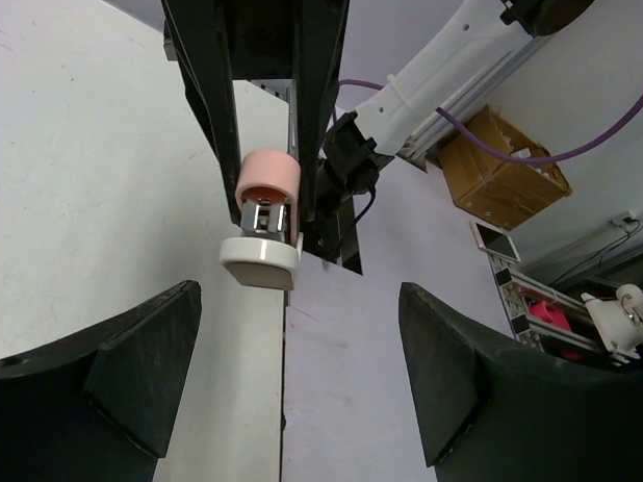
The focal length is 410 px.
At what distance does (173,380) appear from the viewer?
0.12 m

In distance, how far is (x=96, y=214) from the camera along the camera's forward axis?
16.03 inches

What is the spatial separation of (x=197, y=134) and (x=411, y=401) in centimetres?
45.4

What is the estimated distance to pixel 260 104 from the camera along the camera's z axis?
2.240 feet

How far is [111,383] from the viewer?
0.277 feet

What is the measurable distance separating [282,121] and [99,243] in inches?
15.59

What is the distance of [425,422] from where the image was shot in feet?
0.37

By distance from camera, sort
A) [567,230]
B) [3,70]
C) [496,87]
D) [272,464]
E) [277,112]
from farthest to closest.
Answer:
1. [567,230]
2. [496,87]
3. [277,112]
4. [3,70]
5. [272,464]

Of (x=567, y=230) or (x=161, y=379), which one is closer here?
(x=161, y=379)

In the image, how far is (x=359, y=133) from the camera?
0.51 m

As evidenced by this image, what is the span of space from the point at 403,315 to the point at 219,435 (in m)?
0.29

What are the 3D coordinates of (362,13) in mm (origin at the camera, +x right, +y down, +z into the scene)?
(70, -388, 696)

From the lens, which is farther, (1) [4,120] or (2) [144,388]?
(1) [4,120]

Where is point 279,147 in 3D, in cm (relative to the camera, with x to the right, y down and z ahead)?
(-6.7, -14.9, 64.9)

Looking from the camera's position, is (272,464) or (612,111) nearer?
(272,464)

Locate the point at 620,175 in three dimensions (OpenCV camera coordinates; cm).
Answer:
(80.7, -17.7, 111.2)

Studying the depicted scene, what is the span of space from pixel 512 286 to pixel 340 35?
79.2 centimetres

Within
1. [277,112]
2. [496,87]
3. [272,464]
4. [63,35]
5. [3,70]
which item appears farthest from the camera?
[496,87]

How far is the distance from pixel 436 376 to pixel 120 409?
75 mm

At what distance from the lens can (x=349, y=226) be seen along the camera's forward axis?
642 millimetres

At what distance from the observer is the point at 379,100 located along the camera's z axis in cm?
49.0

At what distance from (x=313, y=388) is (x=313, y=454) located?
0.07 metres

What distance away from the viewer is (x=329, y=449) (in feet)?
1.37
